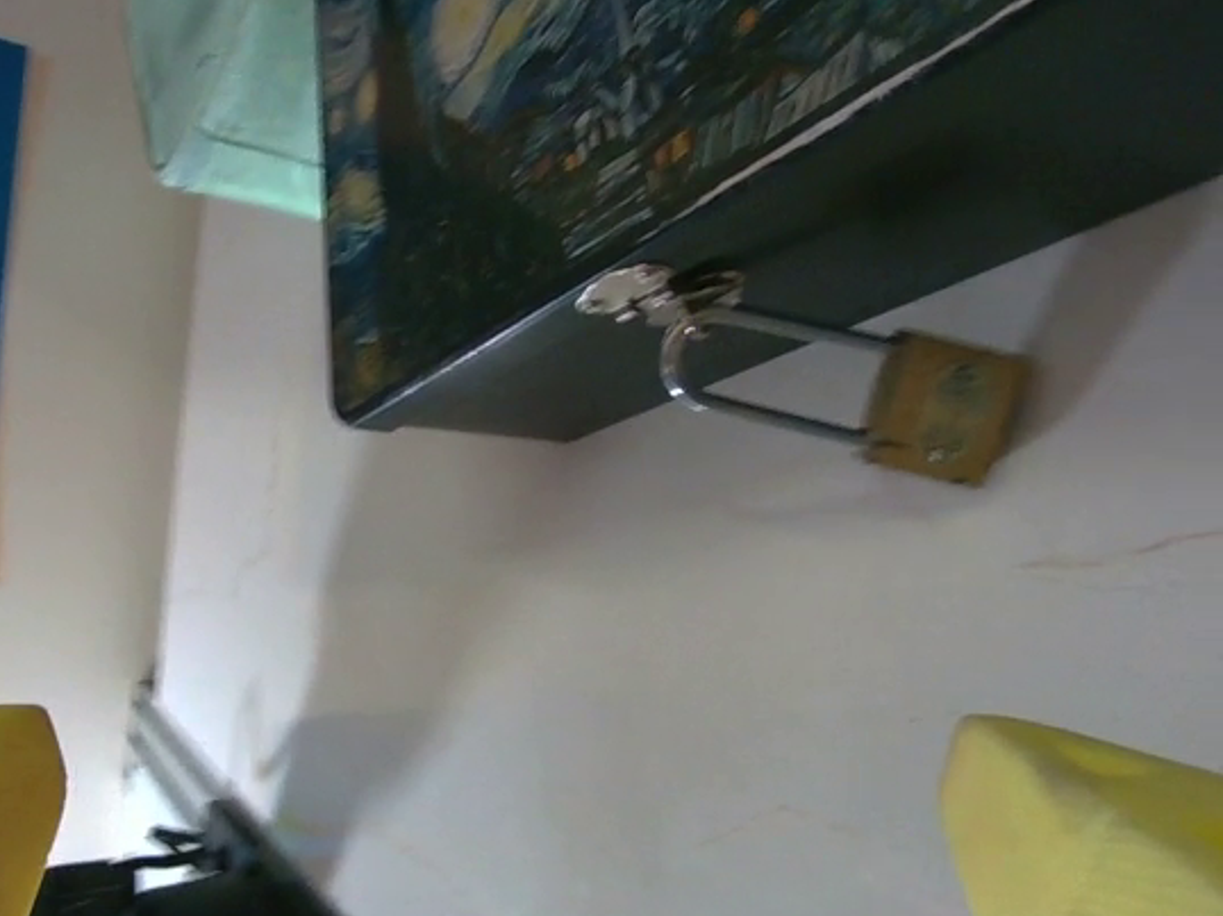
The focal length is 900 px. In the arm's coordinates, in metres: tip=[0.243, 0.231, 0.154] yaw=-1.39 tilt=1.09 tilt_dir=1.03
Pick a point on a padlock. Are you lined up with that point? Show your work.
Padlock: pixel (946, 405)
Spot straight below the gripper: (1094, 677)
Offset right in the image ≈ -0.016 m
Offset up in the image ≈ 0.055 m
Image right, in the arm's axes = (cos(yaw), sin(yaw)) = (cos(-1.39), sin(-1.39)) = (0.180, -0.984)
Image up, in the arm's axes = (-sin(yaw), cos(yaw)) = (0.984, 0.180)
Move = offset right × image right + offset up × image up = -0.016 × (0.180, -0.984) + 0.055 × (0.984, 0.180) = (0.051, 0.026) m
Goal = tip + move = (0.243, 0.231) + (0.051, 0.026) = (0.294, 0.257) m
Distance to move = √(0.051² + 0.026²) = 0.057 m
Lined up (within 0.02 m)? 0.057 ≥ 0.02, so no
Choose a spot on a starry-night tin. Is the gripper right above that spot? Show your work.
Starry-night tin: pixel (678, 51)
Spot straight below the gripper: (1094, 677)
Offset right in the image ≈ -0.025 m
Offset up in the image ≈ 0.114 m
Image right, in the arm's axes = (cos(yaw), sin(yaw)) = (cos(-1.39), sin(-1.39)) = (0.180, -0.984)
Image up, in the arm's axes = (-sin(yaw), cos(yaw)) = (0.984, 0.180)
Move = offset right × image right + offset up × image up = -0.025 × (0.180, -0.984) + 0.114 × (0.984, 0.180) = (0.108, 0.045) m
Goal = tip + move = (0.243, 0.231) + (0.108, 0.045) = (0.351, 0.276) m
Distance to move = √(0.108² + 0.045²) = 0.117 m
Lined up (within 0.02 m)? 0.117 ≥ 0.02, so no
